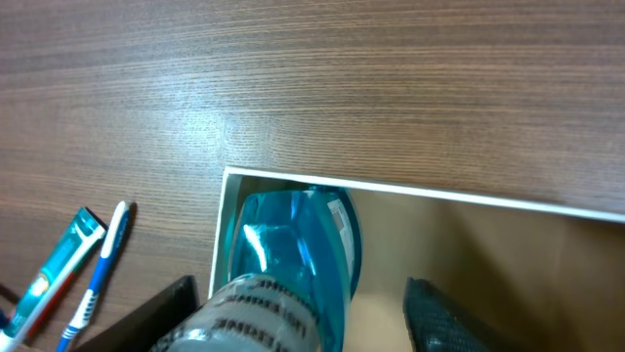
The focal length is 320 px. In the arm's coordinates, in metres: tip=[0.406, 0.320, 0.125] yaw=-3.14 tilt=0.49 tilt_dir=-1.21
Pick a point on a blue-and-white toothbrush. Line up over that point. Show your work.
Blue-and-white toothbrush: pixel (79, 322)
Going straight down, the gripper lands at: (308, 291)
Offset right in the image ≈ -0.221 m
Offset up in the image ≈ -0.086 m
Image right, in the arm's axes = (cos(yaw), sin(yaw)) = (cos(-3.14), sin(-3.14)) = (-1.000, -0.002)
Image up, in the arm's axes = (-sin(yaw), cos(yaw)) = (0.002, -1.000)
Move = offset right × image right + offset up × image up = -0.221 × (-1.000, -0.002) + (-0.086) × (0.002, -1.000) = (0.221, 0.086) m
New position = tip + move = (0.406, 0.320) + (0.221, 0.086) = (0.627, 0.406) m
Distance to move = √(0.221² + 0.086²) = 0.237 m
Lined up to begin with (within 0.02 m)? 0.237 ≥ 0.02, so no
